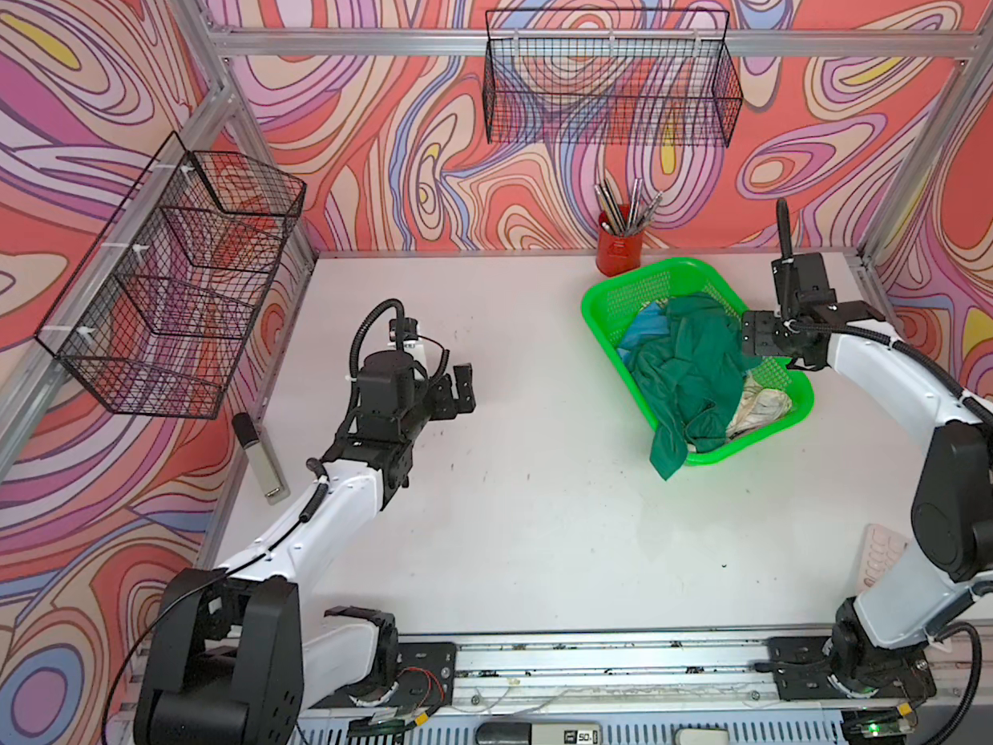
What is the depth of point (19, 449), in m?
0.56
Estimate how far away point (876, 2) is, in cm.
91.7
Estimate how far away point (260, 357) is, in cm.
108.9
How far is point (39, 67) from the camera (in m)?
0.63
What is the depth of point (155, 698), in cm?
40.7
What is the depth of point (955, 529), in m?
0.47
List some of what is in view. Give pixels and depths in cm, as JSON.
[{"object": "metal utensils in cup", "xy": [623, 220], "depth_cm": 118.1}]
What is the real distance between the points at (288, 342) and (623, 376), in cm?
64.2
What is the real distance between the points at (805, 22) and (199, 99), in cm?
96.3
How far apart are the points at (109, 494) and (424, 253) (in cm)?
70.0
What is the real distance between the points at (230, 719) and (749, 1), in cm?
105.2
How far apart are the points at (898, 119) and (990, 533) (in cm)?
82.2
